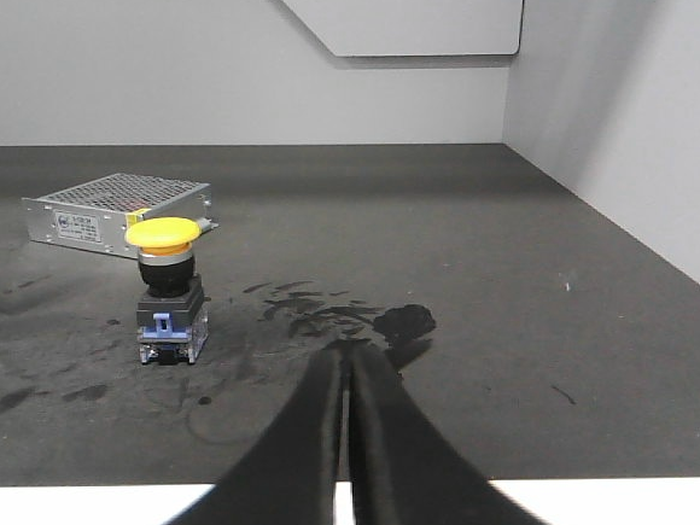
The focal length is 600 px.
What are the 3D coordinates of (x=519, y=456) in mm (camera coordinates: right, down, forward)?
(74, 85, 268)

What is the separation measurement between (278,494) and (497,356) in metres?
0.290

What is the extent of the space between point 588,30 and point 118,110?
2.134ft

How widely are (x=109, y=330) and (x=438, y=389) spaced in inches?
8.14

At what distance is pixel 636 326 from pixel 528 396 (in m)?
0.113

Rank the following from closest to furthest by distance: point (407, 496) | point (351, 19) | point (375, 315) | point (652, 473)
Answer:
1. point (407, 496)
2. point (652, 473)
3. point (375, 315)
4. point (351, 19)

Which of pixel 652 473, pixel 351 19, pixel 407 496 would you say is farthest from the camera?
pixel 351 19

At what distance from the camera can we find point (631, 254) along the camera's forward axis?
1.595 feet

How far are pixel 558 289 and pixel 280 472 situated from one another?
384mm

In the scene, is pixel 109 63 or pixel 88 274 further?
pixel 109 63

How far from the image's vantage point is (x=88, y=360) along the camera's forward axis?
34.3 cm

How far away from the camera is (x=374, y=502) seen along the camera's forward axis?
0.073m

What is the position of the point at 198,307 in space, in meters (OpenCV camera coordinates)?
(-0.087, 0.026, 0.344)

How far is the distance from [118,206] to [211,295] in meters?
0.132

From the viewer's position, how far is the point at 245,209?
1.989 feet

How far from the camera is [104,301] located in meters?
0.414

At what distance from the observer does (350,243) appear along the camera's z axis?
0.517m

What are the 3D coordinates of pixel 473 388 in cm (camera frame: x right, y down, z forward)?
(6.4, 6.5, 31.6)

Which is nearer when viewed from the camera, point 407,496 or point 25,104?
point 407,496

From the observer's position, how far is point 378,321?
38.3cm

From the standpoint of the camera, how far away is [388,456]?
8.0cm

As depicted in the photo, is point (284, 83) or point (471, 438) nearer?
point (471, 438)

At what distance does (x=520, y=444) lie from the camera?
0.905 feet
